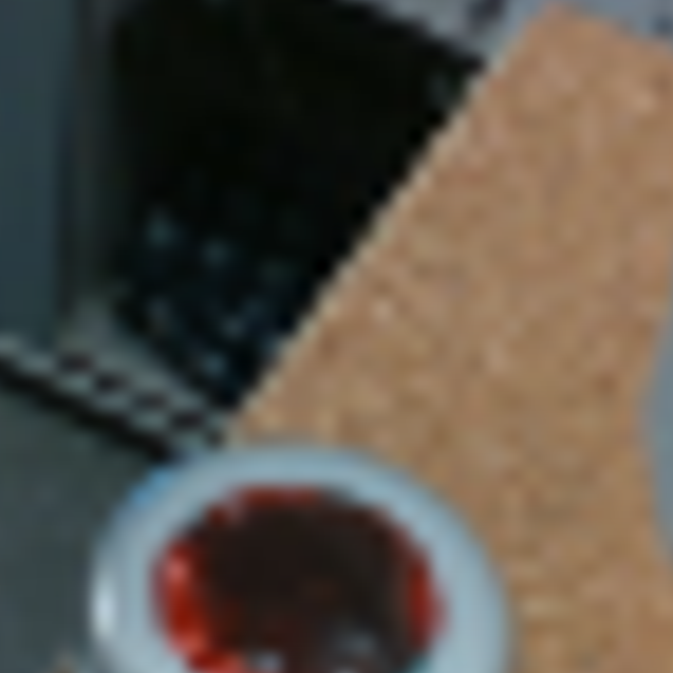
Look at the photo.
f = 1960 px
real distance the point at (121, 9) to the point at (626, 439) (meters) = 1.3
measured distance the point at (532, 289) to the point at (364, 65) (meters) = 1.3
depth reading for the point at (121, 383) (meters) = 1.9
distance from camera to the point at (364, 65) (meters) = 1.6
distance from camera to the point at (121, 9) (meters) = 1.6
